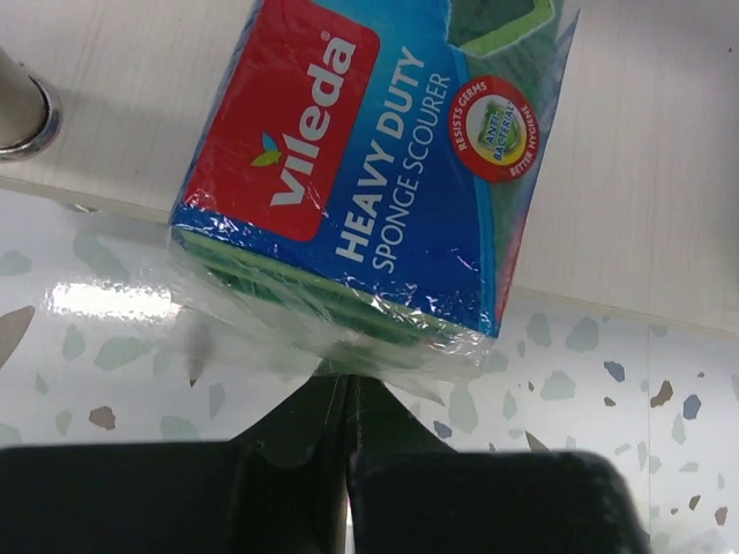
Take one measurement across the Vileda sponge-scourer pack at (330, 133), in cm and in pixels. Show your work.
True size: about 7.2 cm
Edge pixels: (215, 104), (532, 186)
Size in pixels = sqrt((532 - 215)^2 + (186 - 104)^2) = 327 px
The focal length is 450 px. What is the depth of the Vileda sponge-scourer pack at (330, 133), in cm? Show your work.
Depth = focal length * true size / size in pixels = 450 * 7.2 / 327 = 9.9 cm
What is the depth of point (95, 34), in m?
0.14
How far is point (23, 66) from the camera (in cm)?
13.8
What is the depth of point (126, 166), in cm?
14.0
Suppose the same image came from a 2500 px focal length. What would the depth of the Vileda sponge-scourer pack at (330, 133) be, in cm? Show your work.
Depth = focal length * true size / size in pixels = 2500 * 7.2 / 327 = 55.0 cm
